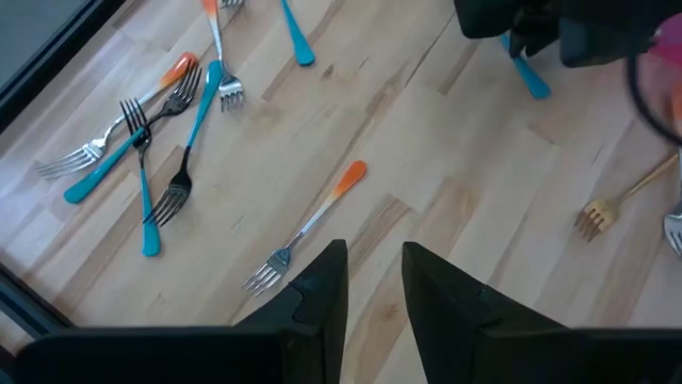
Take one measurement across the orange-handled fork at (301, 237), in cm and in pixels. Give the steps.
Actual size ≈ 17.3 cm
Opposite edges: (251, 293), (366, 166)
Size in the image = √((366 − 251)² + (293 − 166)²) = 171 px
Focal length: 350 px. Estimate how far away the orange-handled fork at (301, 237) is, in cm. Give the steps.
Distance from the camera = focal length × actual size / size in the image = 350 × 17.3 / 171 = 35.4 cm
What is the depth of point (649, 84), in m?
0.37
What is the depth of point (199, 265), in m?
0.35
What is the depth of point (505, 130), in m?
0.37
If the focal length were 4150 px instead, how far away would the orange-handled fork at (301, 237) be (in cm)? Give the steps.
Distance from the camera = focal length × actual size / size in the image = 4150 × 17.3 / 171 = 419.9 cm
